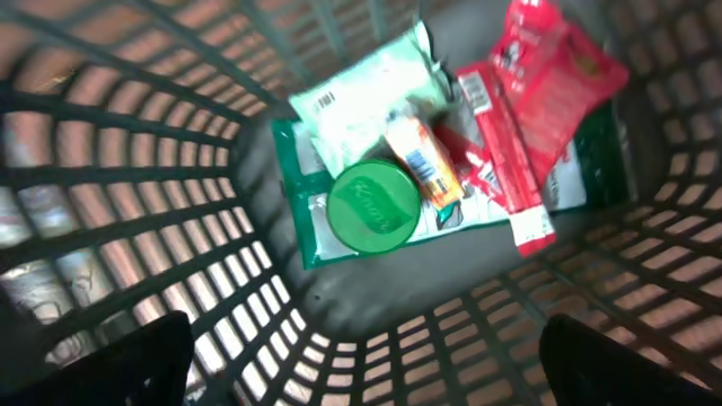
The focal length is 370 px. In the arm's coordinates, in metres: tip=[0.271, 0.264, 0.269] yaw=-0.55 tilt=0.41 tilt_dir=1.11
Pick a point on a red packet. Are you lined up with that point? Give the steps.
Red packet: at (533, 229)
Spot straight below the gripper: (371, 241)
Error right in the image ~ 0.124 m
Error up in the image ~ 0.006 m
Image right, in the arm's axes = (cos(yaw), sin(yaw)) = (cos(-0.55), sin(-0.55)) = (0.853, -0.523)
Image up, in the arm's axes = (-sin(yaw), cos(yaw)) = (0.523, 0.853)
Move = error right * image right + error up * image up = 0.124 * (0.853, -0.523) + 0.006 * (0.523, 0.853) = (0.109, -0.060) m
Goal = tip + move = (0.271, 0.264) + (0.109, -0.060) = (0.380, 0.204) m
Distance to move = sqrt(0.109**2 + (-0.060)**2) = 0.124 m
Lined up (within 0.02 m)? 0.124 >= 0.02, so no
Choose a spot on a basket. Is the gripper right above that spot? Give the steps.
Basket: at (149, 84)
Spot straight below the gripper: (371, 241)
Error right in the image ~ -0.128 m
Error up in the image ~ 0.095 m
Image right, in the arm's axes = (cos(yaw), sin(yaw)) = (cos(-0.55), sin(-0.55)) = (0.853, -0.523)
Image up, in the arm's axes = (-sin(yaw), cos(yaw)) = (0.523, 0.853)
Move = error right * image right + error up * image up = -0.128 * (0.853, -0.523) + 0.095 * (0.523, 0.853) = (-0.059, 0.148) m
Goal = tip + move = (0.271, 0.264) + (-0.059, 0.148) = (0.212, 0.412) m
Distance to move = sqrt((-0.059)**2 + 0.148**2) = 0.159 m
Lined up (within 0.02 m)? 0.159 >= 0.02, so no
